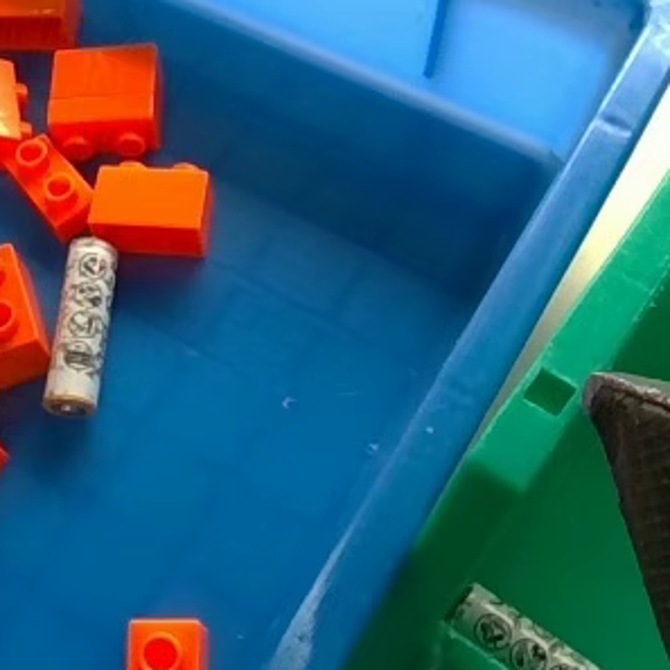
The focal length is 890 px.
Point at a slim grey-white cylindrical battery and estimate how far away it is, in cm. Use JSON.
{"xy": [84, 314], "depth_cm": 22.2}
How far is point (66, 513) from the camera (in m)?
0.210
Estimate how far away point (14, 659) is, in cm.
19.6
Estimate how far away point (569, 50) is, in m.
0.217
